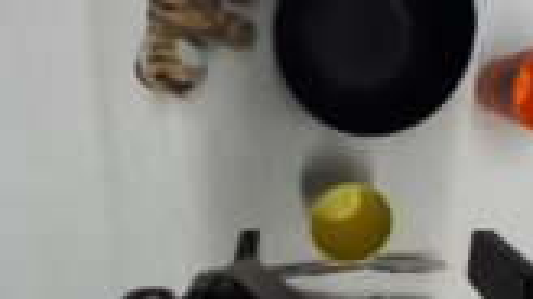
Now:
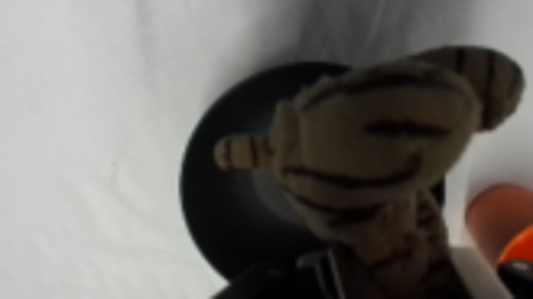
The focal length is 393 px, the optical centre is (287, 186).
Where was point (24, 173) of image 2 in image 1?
[111, 37]
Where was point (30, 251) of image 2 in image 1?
[105, 114]
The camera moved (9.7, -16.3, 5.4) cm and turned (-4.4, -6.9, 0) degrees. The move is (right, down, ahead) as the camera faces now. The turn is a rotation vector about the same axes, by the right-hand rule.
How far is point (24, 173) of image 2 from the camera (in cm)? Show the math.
Match in image 1: (111, 37)
Lens distortion: small
With the camera's turn undone = (111, 37) rotated by (4.4, 6.9, 0) degrees = (161, 9)
Shift in y = 9 - 173 = -164 px
Pixels from centre = 9 - 186 = -177 px
Depth = (focal length · move down - pixels from centre · move ahead) / shift = (393 · (-16.3) - (-177) · 5.4) / (-164) = (-6405.9 - (-955.8)) / (-164) = -5450.1 / (-164) = 33.2 cm
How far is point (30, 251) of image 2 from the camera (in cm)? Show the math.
Match in image 1: (105, 114)
Lens distortion: small
With the camera's turn undone = (105, 114) rotated by (4.4, 6.9, 0) degrees = (157, 86)
Shift in y = 86 - 251 = -165 px
Pixels from centre = 86 - 186 = -100 px
Depth = (focal length · move down - pixels from centre · move ahead) / shift = (393 · (-16.3) - (-100) · 5.4) / (-165) = (-6405.9 - (-540)) / (-165) = -5865.9 / (-165) = 35.6 cm
